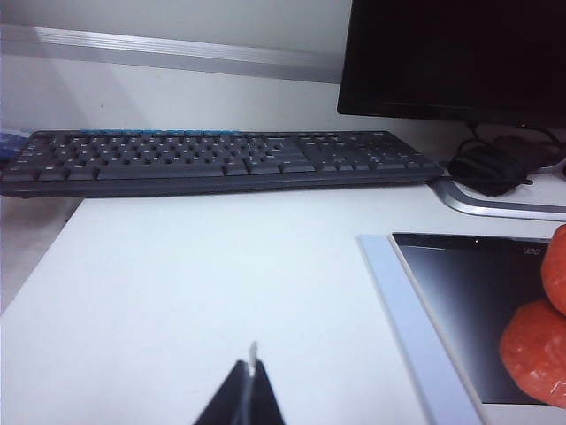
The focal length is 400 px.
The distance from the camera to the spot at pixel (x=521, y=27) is 0.371 m.
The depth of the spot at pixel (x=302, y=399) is 0.209 m.
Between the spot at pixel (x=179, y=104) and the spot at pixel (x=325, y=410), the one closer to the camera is the spot at pixel (x=325, y=410).
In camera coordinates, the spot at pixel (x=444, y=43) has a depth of 0.376 m.
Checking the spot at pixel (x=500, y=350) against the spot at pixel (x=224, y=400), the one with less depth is the spot at pixel (x=224, y=400).
